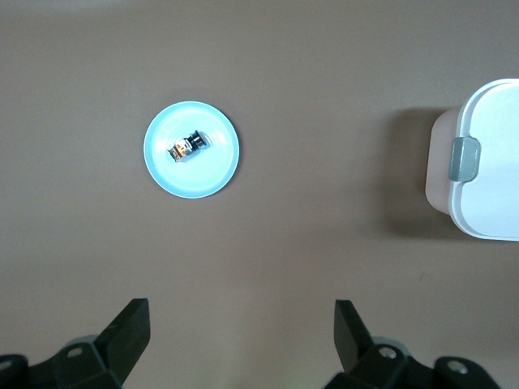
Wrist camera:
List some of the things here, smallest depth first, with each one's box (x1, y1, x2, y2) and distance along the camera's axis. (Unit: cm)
- white plastic container: [426, 79, 519, 241]; 45.7 cm
- light blue plate: [144, 101, 239, 199]; 61.6 cm

